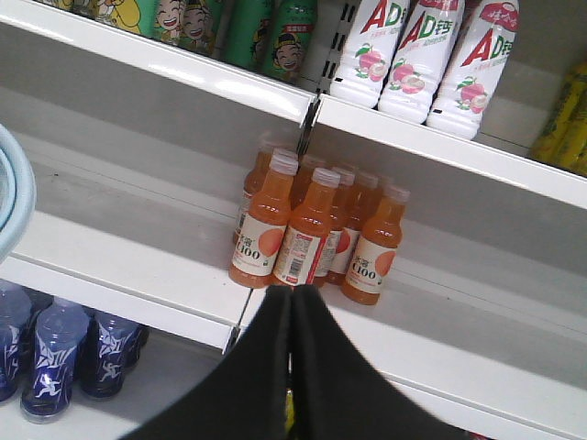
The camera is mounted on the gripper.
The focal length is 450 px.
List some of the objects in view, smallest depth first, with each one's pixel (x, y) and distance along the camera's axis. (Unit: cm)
light blue round object: [18, 218]; 24.5 cm
white plastic bottle: [428, 39]; 53.9 cm
white plastic bottle: [370, 46]; 54.1 cm
white plastic bottle: [471, 78]; 54.1 cm
green can: [167, 27]; 58.1 cm
orange glass bottle: [310, 225]; 64.3 cm
orange glass bottle: [255, 255]; 65.1 cm
dark blue bottle: [60, 328]; 66.0 cm
green can: [201, 17]; 66.8 cm
yellow can: [569, 151]; 69.0 cm
orange glass bottle: [338, 213]; 69.6 cm
orange glass bottle: [371, 259]; 71.3 cm
green can: [290, 38]; 72.0 cm
yellow can: [575, 82]; 72.5 cm
dark blue bottle: [111, 338]; 73.4 cm
green can: [245, 43]; 74.6 cm
orange glass bottle: [253, 181]; 75.3 cm
orange glass bottle: [308, 162]; 75.4 cm
orange glass bottle: [361, 194]; 75.6 cm

